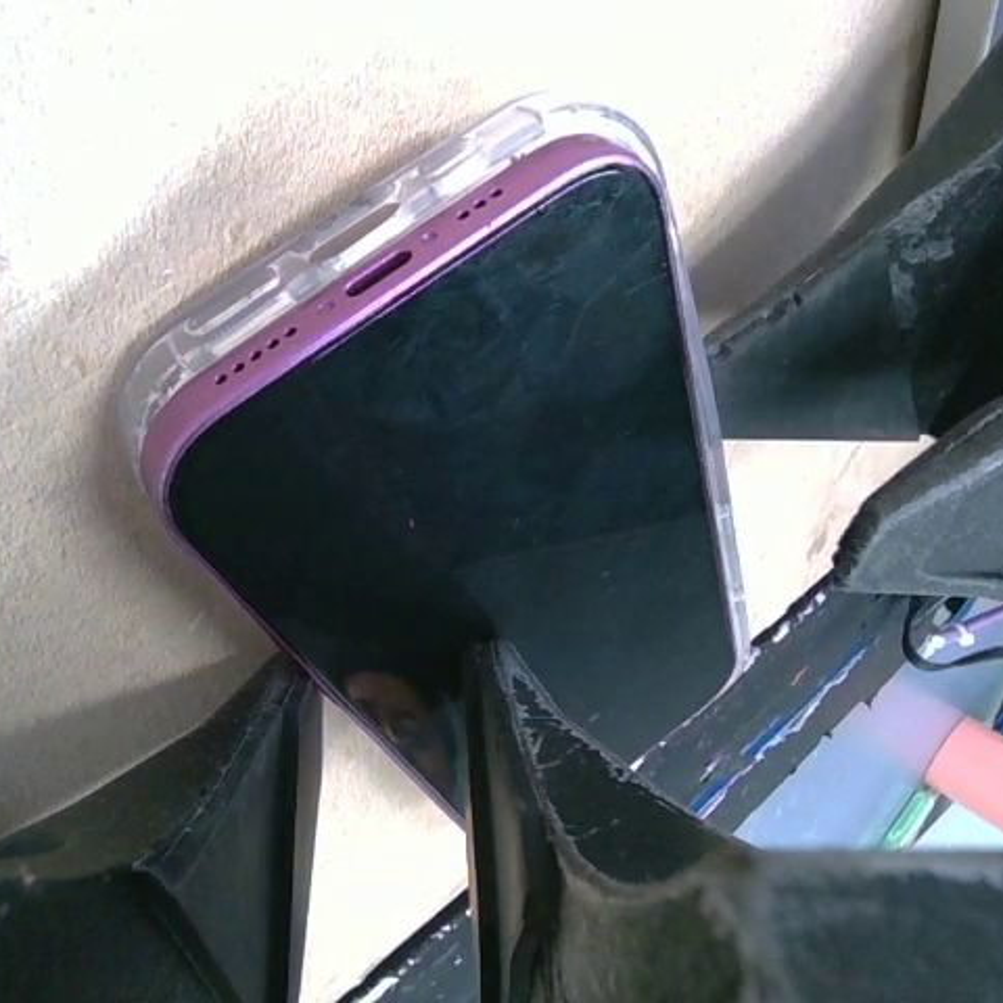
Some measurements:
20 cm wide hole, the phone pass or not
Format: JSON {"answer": true}
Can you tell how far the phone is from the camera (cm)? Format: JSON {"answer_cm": 11.6}
